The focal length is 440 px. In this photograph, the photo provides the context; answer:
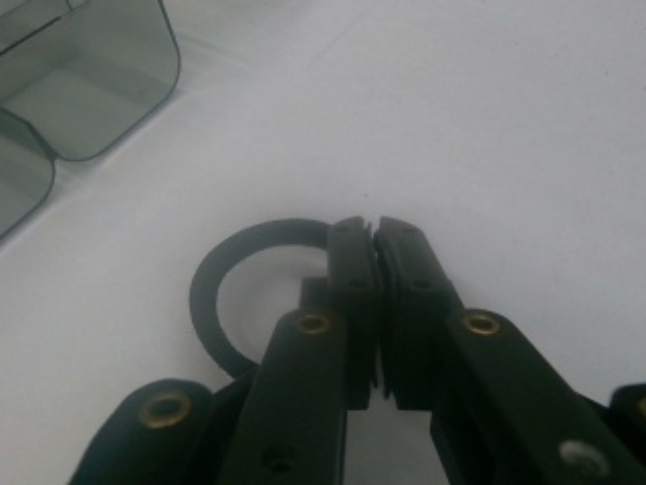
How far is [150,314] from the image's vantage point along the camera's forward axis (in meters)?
0.122

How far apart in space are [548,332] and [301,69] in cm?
13.2

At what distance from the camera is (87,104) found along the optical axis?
145 mm

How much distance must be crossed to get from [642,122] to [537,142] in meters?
0.039

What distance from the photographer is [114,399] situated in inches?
4.33

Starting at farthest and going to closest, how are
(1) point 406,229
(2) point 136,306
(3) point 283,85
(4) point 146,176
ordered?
(3) point 283,85 → (4) point 146,176 → (2) point 136,306 → (1) point 406,229

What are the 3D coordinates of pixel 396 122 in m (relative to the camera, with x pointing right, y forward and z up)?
(0.026, 0.156, 0.043)

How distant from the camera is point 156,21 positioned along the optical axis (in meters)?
0.150

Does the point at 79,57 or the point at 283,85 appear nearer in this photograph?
the point at 79,57

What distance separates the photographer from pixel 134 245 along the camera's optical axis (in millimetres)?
135

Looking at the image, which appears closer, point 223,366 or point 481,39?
point 223,366

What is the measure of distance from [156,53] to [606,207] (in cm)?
15.9

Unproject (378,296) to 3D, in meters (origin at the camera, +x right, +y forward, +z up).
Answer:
(0.010, 0.079, -0.010)

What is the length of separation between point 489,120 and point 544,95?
0.025m

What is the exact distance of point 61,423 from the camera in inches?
4.24

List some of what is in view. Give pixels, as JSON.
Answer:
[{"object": "black ring", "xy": [243, 294]}]

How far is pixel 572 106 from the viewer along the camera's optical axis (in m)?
0.155

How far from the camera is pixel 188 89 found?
0.572 ft
